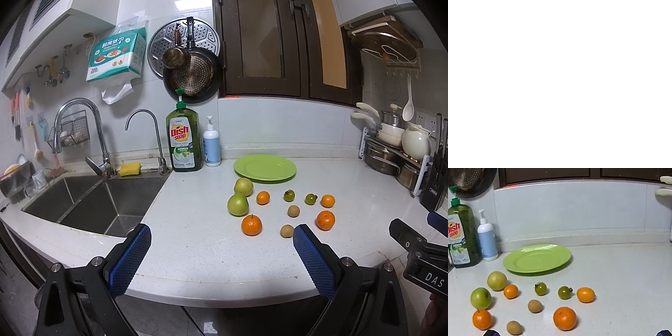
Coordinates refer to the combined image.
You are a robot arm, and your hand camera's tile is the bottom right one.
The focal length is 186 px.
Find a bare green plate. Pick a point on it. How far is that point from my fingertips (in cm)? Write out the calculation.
Where the fingertips would meet: pixel (579, 326), depth ≈ 12.9 cm
Bare green plate: pixel (537, 258), depth ≈ 60.6 cm
Forward = object depth − fingertip depth = 60.6 − 12.9 = 47.7 cm
Right of the fingertips ≈ -13.7 cm
Down from the fingertips ≈ -9.3 cm
Distance = √(forward² + right² + down²) = √(47.7² + (-13.7)² + (-9.3)²) = 50.5 cm
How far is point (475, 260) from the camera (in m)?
0.59
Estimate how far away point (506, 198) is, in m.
0.61
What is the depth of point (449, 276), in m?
0.53
